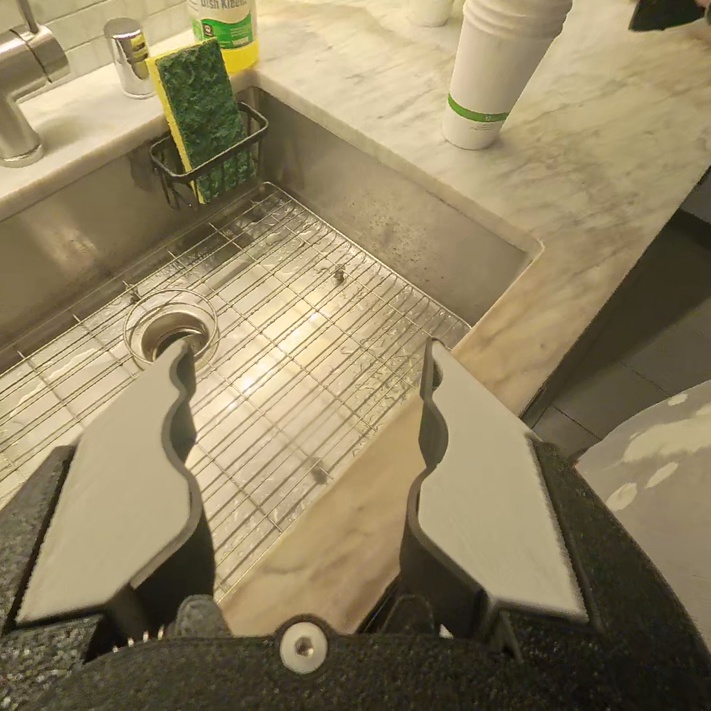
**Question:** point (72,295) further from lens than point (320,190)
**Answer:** no

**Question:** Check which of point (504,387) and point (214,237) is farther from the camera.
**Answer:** point (214,237)

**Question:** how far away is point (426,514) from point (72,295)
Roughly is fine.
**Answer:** about 23 inches

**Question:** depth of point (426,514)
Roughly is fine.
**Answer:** about 3 inches

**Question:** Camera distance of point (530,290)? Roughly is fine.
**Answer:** about 16 inches

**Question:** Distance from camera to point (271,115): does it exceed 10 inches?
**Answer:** yes

